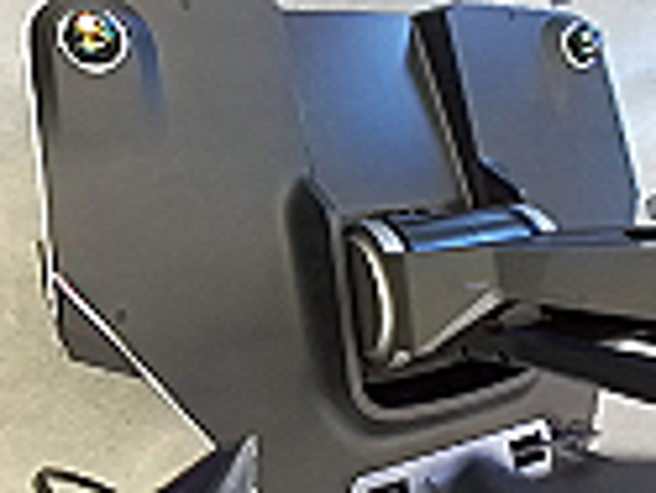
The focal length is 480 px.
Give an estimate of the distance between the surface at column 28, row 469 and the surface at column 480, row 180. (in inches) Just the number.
26.6
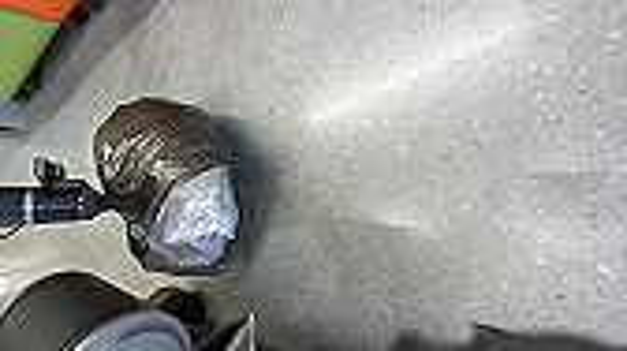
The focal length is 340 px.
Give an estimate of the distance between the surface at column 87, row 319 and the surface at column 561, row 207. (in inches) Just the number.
19.9
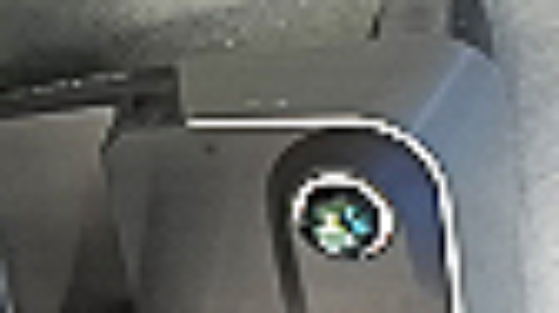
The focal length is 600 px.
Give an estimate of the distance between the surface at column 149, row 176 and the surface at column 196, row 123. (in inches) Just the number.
2.2
